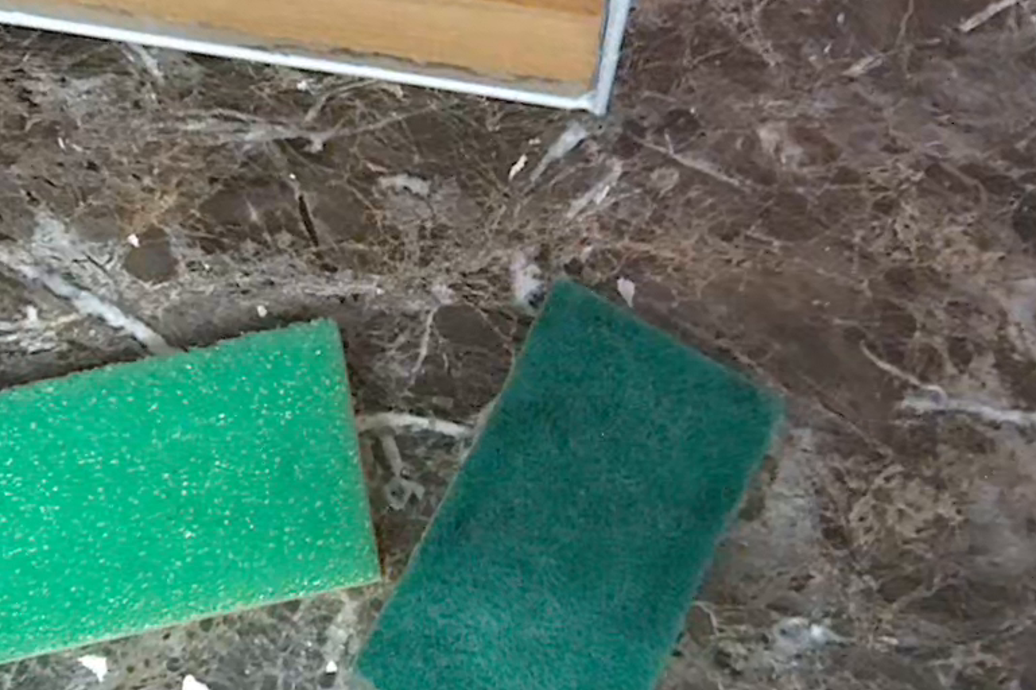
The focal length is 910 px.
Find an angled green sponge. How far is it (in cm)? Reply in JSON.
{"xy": [146, 493], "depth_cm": 24.5}
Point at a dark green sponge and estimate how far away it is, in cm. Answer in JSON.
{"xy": [523, 639], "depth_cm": 23.2}
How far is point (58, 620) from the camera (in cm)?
23.8
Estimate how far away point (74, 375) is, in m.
0.252
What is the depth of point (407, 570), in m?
0.239
